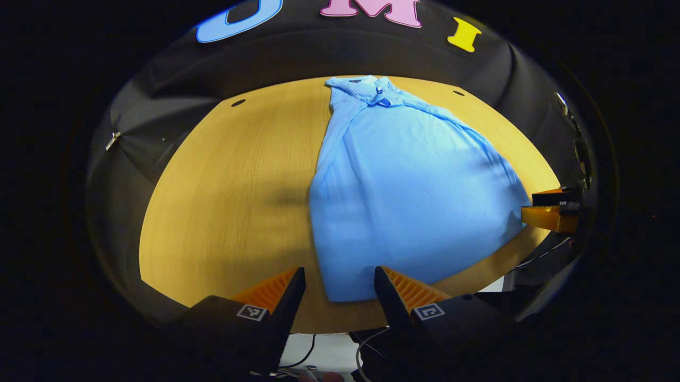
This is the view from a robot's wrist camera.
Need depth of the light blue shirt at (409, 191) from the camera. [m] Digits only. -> 0.187
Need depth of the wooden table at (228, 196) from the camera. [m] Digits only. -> 0.205
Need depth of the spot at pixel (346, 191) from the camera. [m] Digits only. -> 0.194
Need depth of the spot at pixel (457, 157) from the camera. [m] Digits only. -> 0.216
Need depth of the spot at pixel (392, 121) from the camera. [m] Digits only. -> 0.277
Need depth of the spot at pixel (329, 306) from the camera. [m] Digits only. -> 0.124
